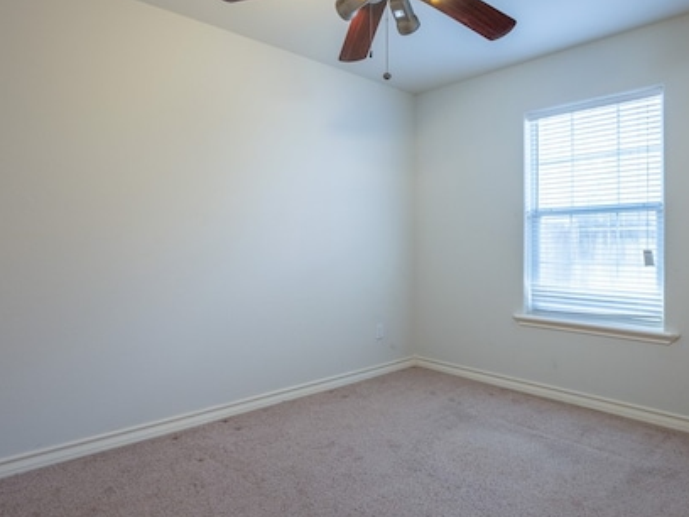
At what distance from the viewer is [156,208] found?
275cm

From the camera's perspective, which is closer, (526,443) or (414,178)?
(526,443)

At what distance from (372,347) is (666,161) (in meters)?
2.41

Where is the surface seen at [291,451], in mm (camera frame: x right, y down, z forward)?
(-270, 993, 2550)

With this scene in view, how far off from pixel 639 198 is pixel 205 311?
9.07ft

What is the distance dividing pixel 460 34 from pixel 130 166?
210 centimetres

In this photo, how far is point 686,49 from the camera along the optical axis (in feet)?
8.70

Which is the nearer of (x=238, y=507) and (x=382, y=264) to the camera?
(x=238, y=507)

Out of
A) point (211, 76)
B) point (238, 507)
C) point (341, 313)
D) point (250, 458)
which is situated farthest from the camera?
point (341, 313)

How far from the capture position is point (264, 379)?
3249 mm

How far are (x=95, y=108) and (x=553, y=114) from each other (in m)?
2.89

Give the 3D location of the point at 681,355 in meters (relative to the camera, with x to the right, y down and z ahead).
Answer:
(1.96, 0.56, 2.75)

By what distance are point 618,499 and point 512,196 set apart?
6.81ft

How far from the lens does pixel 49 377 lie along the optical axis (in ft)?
8.03

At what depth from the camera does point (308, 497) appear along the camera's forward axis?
2104mm

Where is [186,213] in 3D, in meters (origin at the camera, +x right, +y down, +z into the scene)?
(-0.93, -0.27, 2.87)

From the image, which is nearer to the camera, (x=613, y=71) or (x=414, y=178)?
(x=613, y=71)

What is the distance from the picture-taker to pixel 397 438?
2703 millimetres

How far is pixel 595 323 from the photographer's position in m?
3.11

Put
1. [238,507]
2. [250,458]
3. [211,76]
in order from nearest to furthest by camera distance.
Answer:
[238,507] → [250,458] → [211,76]

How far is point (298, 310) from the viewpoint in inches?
135

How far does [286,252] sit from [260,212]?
340 millimetres

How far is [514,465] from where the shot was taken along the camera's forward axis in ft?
7.76
